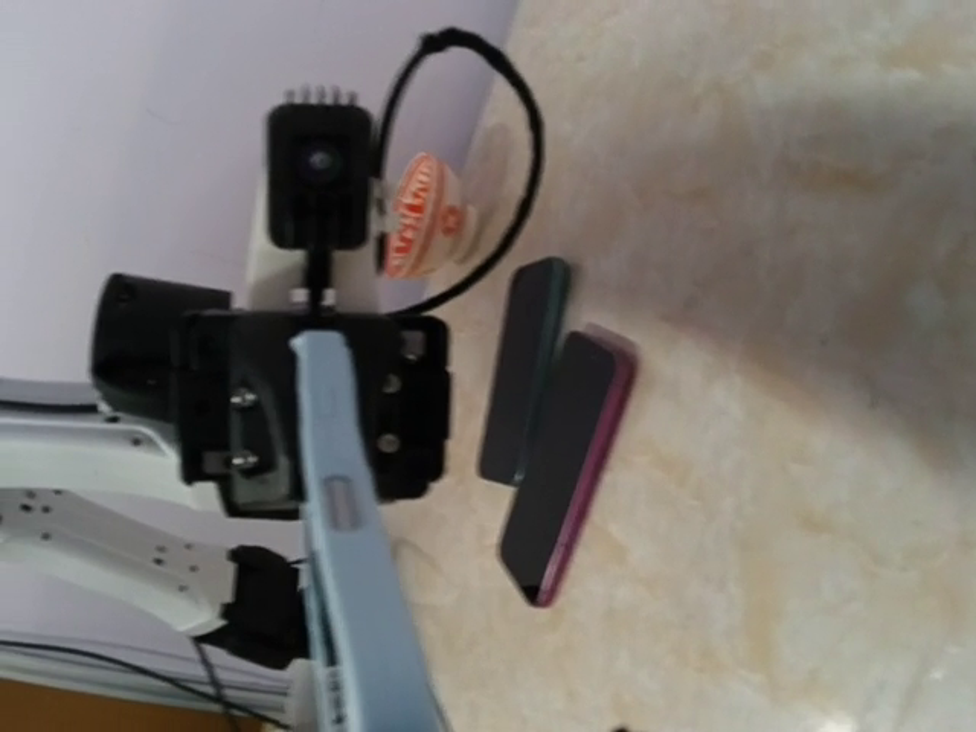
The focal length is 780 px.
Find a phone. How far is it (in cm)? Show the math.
Pixel: (584, 403)
Edges: (518, 586), (608, 334)
Span in the image = √((608 − 518)² + (586 − 334)²) = 268 px
Real span ≈ 15.0 cm
Distance = focal length × real span / span in the image = 780 × 15.0 / 268 = 43.7 cm
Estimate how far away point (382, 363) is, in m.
0.249
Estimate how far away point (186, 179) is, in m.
0.708
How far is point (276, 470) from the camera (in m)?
0.212
